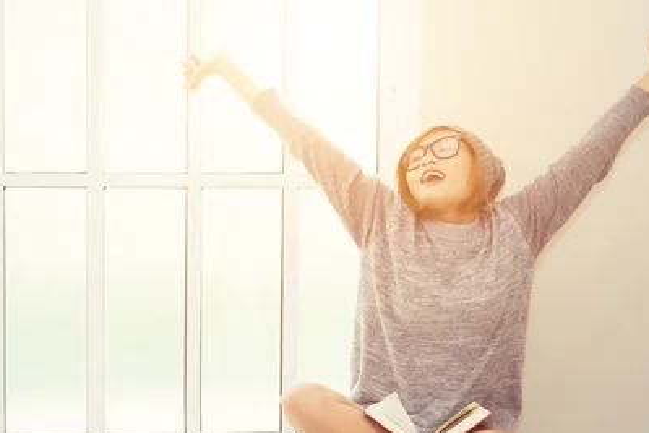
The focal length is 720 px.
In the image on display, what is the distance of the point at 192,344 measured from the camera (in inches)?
76.8

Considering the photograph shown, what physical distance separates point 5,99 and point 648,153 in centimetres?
176

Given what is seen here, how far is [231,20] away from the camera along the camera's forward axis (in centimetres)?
202

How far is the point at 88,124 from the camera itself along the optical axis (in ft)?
6.28

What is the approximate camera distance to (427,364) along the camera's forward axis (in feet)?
5.38

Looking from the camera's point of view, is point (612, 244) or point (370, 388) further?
point (612, 244)

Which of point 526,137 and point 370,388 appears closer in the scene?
point 370,388

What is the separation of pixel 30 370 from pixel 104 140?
27.2 inches

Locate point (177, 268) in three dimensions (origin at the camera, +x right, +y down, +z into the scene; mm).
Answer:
(-417, 147, 2024)

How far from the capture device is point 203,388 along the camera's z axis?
2.04 m

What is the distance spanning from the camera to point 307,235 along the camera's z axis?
2062mm

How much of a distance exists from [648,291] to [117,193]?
4.88 feet

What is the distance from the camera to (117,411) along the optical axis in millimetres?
2015

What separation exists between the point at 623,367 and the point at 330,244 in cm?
87

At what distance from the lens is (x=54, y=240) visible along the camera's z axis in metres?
1.98

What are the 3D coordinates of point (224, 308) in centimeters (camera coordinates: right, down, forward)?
(-28, 26, 204)

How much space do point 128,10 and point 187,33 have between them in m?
0.17

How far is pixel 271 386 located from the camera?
6.78 ft

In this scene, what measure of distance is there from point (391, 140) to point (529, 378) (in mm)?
747

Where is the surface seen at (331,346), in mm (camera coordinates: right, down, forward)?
(21, 374, 2074)
